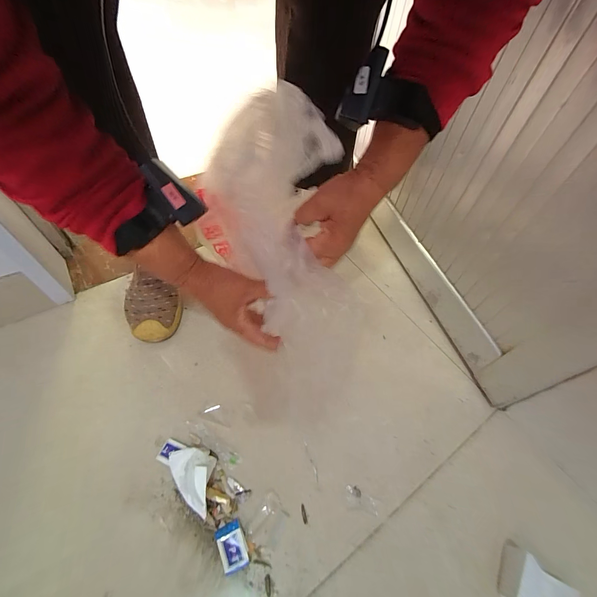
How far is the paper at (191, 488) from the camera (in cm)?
38.3
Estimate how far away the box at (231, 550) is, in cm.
35.9
